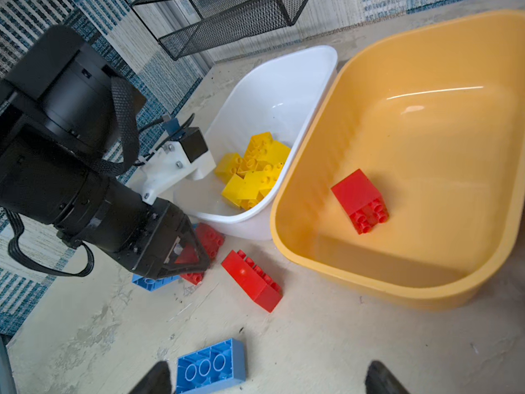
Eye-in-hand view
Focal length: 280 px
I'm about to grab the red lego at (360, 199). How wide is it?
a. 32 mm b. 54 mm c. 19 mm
a.
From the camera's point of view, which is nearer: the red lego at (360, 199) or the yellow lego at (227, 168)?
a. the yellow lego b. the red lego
b.
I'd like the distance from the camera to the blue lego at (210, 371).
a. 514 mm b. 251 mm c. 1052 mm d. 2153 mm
b.
